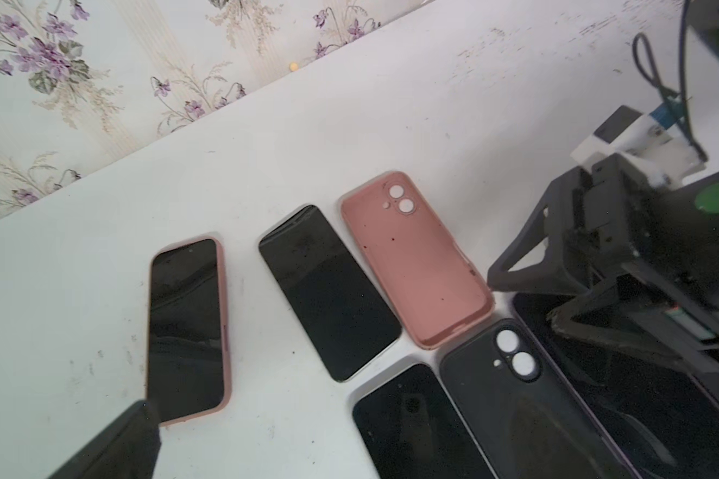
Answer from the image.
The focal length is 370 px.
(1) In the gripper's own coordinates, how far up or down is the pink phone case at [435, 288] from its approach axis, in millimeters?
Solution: 110 down
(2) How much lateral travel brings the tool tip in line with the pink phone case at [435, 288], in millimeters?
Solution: 85 right
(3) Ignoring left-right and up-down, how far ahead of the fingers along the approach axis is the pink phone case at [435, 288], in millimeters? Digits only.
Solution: 190
